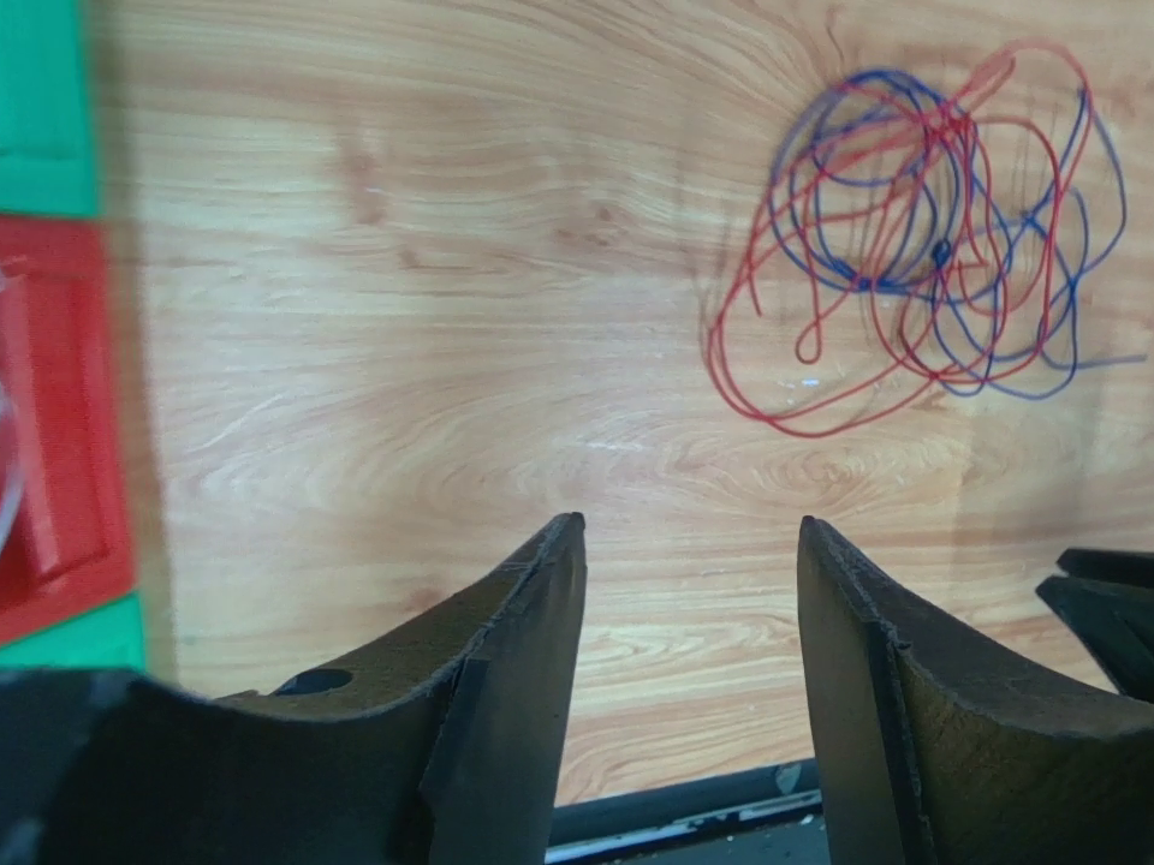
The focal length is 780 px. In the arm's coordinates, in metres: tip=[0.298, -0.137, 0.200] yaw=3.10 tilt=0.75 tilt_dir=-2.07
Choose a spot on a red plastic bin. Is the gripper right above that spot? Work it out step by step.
Red plastic bin: pixel (35, 332)
Going straight down, the gripper lands at: (517, 393)
Error right in the image ≈ -0.145 m
Error up in the image ≈ 0.032 m
Image right, in the arm's axes = (cos(yaw), sin(yaw)) = (cos(3.10), sin(3.10)) = (-0.999, 0.042)
Image up, in the arm's axes = (-sin(yaw), cos(yaw)) = (-0.042, -0.999)
Move = error right × image right + error up × image up = -0.145 × (-0.999, 0.042) + 0.032 × (-0.042, -0.999) = (0.144, -0.038) m
Target = tip + move = (0.298, -0.137) + (0.144, -0.038) = (0.442, -0.175) m
Distance to move = √(0.144² + (-0.038)²) = 0.149 m
Lined up (within 0.02 m)? 0.149 ≥ 0.02, so no
